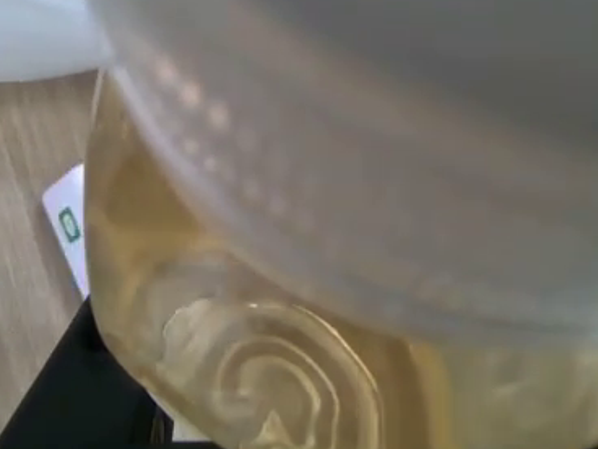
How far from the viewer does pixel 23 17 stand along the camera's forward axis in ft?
0.764

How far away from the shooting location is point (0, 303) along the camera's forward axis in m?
0.271

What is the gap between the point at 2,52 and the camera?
260mm

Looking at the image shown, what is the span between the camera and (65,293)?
293mm

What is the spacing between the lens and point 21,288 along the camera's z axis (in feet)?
0.917

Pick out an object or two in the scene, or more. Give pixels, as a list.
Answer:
- bottle [377,337]
